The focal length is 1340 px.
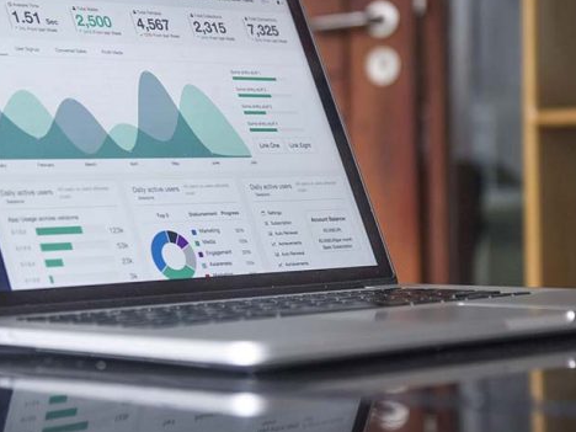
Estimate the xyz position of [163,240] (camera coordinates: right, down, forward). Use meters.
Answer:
(-0.07, 0.01, 0.73)

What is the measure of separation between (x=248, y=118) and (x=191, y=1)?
8 centimetres

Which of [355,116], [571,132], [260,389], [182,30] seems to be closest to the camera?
[260,389]

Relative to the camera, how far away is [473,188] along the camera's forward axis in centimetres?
286

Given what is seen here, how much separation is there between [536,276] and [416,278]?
0.50 meters

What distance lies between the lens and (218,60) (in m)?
0.80

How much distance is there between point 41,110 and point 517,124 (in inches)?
90.2

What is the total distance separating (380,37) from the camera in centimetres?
275

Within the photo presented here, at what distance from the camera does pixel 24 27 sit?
0.73m

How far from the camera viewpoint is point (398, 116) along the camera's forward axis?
2748 mm

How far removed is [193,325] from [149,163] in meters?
0.22

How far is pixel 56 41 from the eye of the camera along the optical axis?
0.73m

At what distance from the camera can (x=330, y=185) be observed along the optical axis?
0.83 meters

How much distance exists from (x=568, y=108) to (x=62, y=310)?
5.81 ft

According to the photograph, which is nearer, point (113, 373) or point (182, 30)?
point (113, 373)

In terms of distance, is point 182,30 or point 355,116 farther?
point 355,116

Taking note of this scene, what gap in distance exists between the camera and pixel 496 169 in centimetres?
290

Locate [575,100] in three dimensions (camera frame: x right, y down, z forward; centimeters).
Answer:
(50, -20, 236)

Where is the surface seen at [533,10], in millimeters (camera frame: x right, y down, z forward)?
(412, -345, 2255)

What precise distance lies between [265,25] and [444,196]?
1962 mm

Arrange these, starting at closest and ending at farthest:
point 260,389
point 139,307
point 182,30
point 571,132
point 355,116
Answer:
point 260,389 < point 139,307 < point 182,30 < point 571,132 < point 355,116

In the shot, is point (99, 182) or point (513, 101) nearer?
point (99, 182)

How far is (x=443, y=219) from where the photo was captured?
2.78 meters
